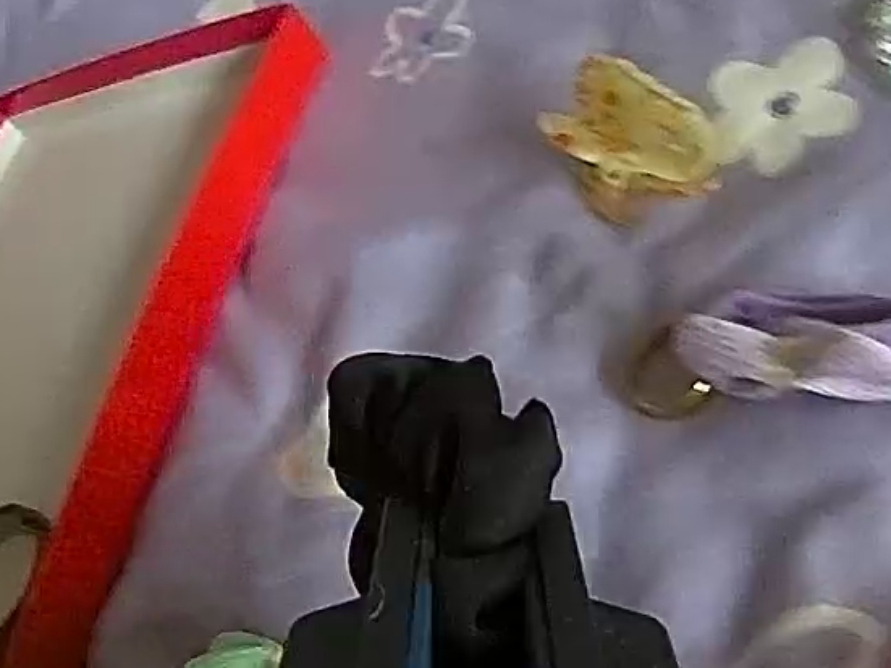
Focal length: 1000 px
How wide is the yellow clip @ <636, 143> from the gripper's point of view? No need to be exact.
3 cm
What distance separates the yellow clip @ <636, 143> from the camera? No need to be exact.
23 cm
